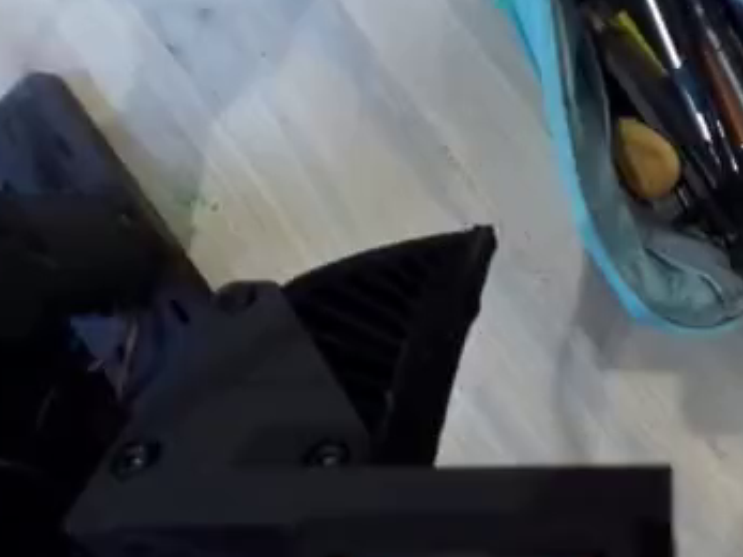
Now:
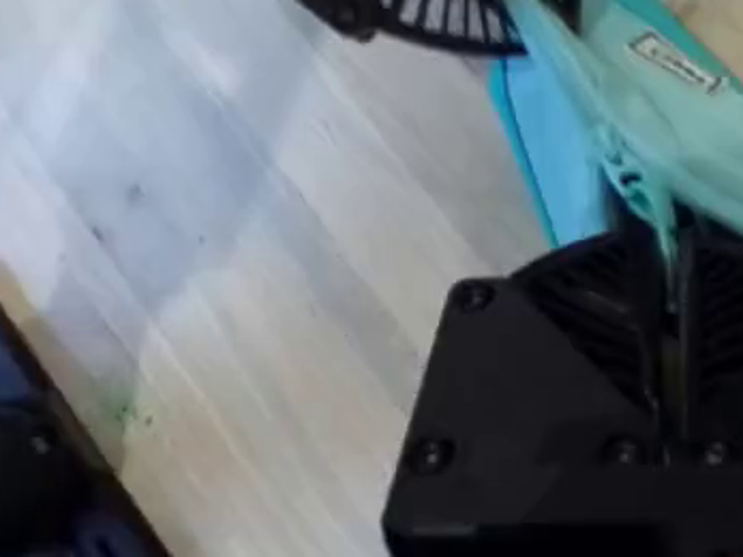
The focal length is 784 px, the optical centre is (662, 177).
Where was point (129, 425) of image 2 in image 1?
[197, 209]
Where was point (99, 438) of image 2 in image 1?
[170, 220]
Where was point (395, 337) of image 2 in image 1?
[430, 137]
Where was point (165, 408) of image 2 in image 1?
[229, 195]
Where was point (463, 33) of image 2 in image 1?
moved
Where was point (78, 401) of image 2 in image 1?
[151, 189]
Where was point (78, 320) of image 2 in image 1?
[151, 120]
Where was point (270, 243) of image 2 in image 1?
[322, 57]
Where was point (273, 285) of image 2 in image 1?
[324, 92]
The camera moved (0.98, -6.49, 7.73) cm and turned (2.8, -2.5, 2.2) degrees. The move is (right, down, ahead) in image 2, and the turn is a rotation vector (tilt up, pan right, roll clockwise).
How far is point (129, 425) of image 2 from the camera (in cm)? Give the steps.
Match in image 1: (197, 209)
Lens distortion: small
With the camera's turn undone = (197, 209) rotated by (-2.8, 2.5, -2.2) degrees = (243, 263)
Disparity in y = 263 - 425 = -162 px
Pixels from centre = 263 - 177 = 86 px
Depth = (focal length * move down - pixels from centre * move ahead) / disparity = (784 * (-6.49) - 86 * 7.73) / (-162) = (-5088.16 - 664.78) / (-162) = -5752.94 / (-162) = 35.5 cm
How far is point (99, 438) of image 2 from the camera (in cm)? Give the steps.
Match in image 1: (170, 220)
Lens distortion: small
With the camera's turn undone = (170, 220) rotated by (-2.8, 2.5, -2.2) degrees = (217, 275)
Disparity in y = 275 - 438 = -163 px
Pixels from centre = 275 - 177 = 98 px
Depth = (focal length * move down - pixels from centre * move ahead) / disparity = (784 * (-6.49) - 98 * 7.73) / (-163) = (-5088.16 - 757.54) / (-163) = -5845.7 / (-163) = 35.9 cm
